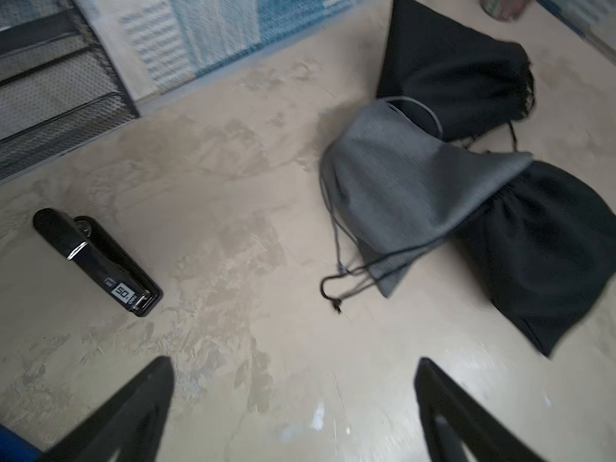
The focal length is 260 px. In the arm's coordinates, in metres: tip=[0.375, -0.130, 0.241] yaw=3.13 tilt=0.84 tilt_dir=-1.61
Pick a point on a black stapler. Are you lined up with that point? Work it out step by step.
Black stapler: at (94, 260)
Spot straight below the gripper: (291, 343)
Error right in the picture ≈ -0.211 m
Error up in the picture ≈ 0.080 m
Picture right, in the arm's axes = (cos(yaw), sin(yaw)) = (cos(3.13), sin(3.13)) = (-1.000, 0.012)
Picture up, in the arm's axes = (-sin(yaw), cos(yaw)) = (-0.012, -1.000)
Move = error right · picture right + error up · picture up = -0.211 · (-1.000, 0.012) + 0.080 · (-0.012, -1.000) = (0.210, -0.083) m
New position = tip + move = (0.375, -0.130) + (0.210, -0.083) = (0.585, -0.213) m
Length of the move = √(0.210² + (-0.083)²) = 0.226 m
Lined up (within 0.02 m)? 0.226 ≥ 0.02, so no
